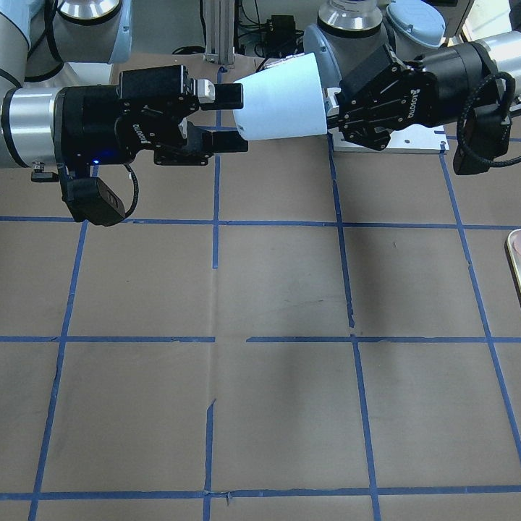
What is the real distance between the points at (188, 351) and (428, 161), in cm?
65.0
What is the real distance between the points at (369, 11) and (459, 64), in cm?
46.3
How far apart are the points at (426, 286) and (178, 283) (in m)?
0.451
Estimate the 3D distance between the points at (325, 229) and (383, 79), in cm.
50.9
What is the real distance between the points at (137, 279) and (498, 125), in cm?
64.1
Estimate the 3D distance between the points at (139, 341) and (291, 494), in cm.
34.0
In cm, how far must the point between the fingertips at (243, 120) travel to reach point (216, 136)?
5.4
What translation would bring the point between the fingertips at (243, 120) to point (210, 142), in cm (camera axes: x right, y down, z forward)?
-3.6, 1.1, 4.5
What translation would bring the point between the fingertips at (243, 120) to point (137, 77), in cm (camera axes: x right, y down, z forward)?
-8.9, -1.8, -6.4
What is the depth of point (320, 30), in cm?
91.3
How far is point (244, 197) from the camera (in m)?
0.998
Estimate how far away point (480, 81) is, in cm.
49.9
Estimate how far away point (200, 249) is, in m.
0.940
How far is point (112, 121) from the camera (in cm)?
46.0
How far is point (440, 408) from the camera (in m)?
0.810
